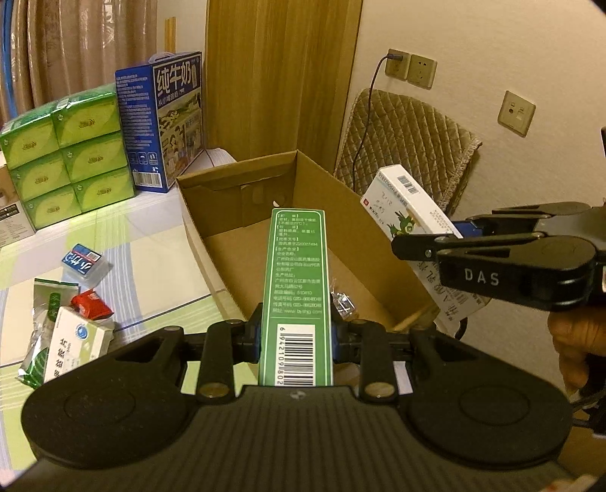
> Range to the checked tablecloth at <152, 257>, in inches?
16.5
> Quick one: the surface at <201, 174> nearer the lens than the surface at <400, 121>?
yes
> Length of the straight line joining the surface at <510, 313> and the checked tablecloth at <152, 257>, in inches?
35.1
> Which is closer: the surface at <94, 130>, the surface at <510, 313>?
surface at <94, 130>
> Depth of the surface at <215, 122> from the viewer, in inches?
26.5
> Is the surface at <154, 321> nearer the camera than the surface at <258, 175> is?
yes
